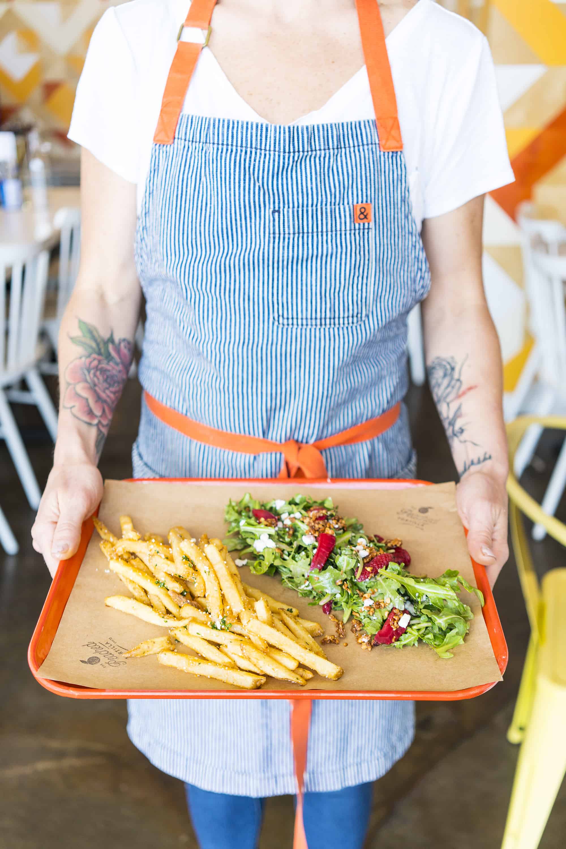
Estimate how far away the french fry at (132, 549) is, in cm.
107.1
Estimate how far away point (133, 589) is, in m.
1.027
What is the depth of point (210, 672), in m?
0.895
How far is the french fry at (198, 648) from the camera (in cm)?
93.9
